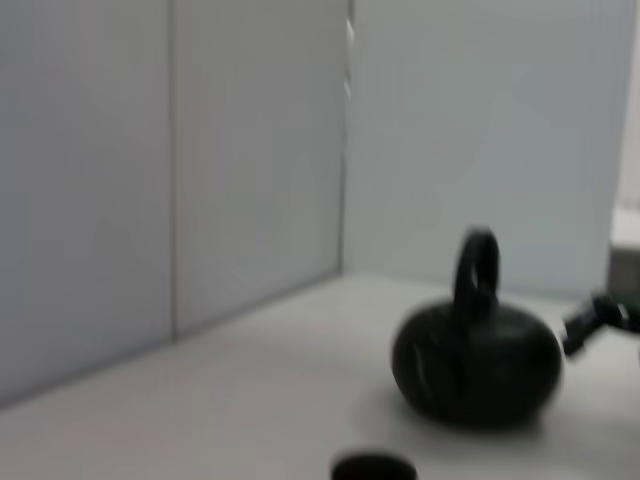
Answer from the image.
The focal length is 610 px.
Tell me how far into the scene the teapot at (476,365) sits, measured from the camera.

Roughly 442 mm.

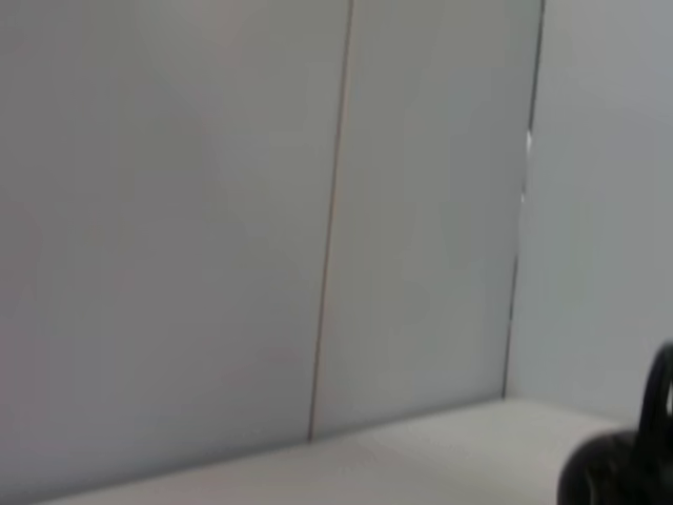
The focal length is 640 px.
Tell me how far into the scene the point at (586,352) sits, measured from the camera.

Roughly 887 mm.

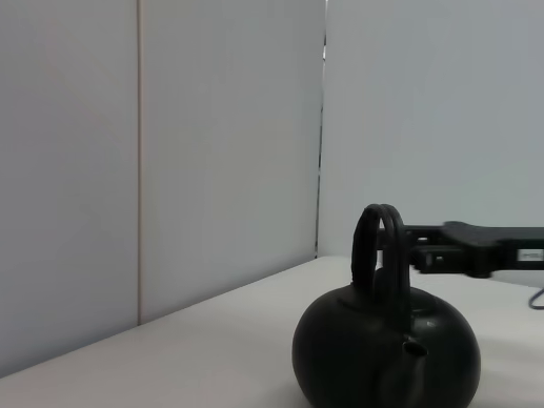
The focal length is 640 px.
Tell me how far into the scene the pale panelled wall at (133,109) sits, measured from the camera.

Roughly 633 mm.

